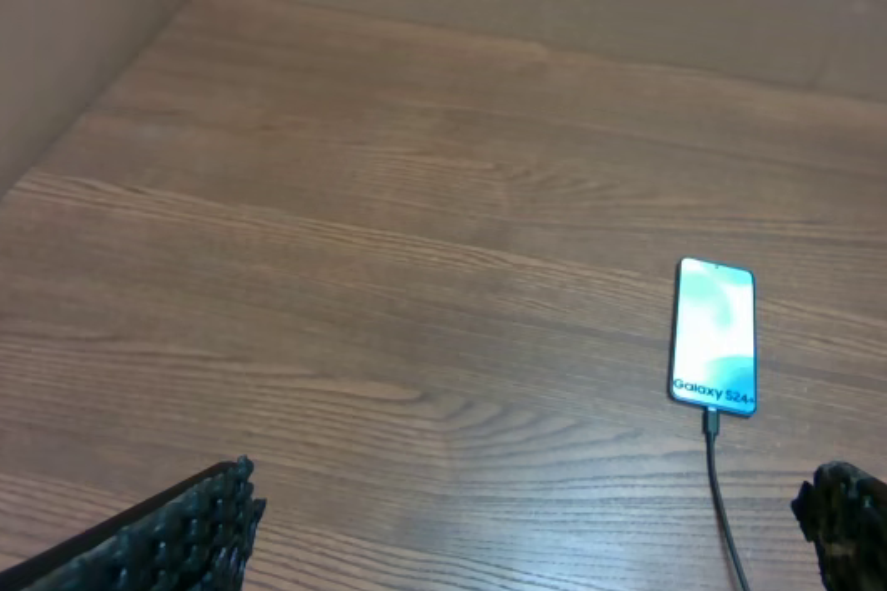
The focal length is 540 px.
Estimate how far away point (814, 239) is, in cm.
58.6
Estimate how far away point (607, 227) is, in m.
0.571
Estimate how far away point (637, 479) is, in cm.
42.8
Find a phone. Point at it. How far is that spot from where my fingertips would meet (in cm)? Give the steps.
Where the fingertips would meet: pixel (509, 493), depth ≈ 9.5 cm
Phone: pixel (715, 358), depth ≈ 48.5 cm
Forward = object depth - fingertip depth = 48.5 - 9.5 = 39.0 cm
Right of the fingertips ≈ 18.1 cm
Down from the fingertips ≈ 1.7 cm
Distance = √(forward² + right² + down²) = √(39.0² + 18.1² + 1.7²) = 43.0 cm
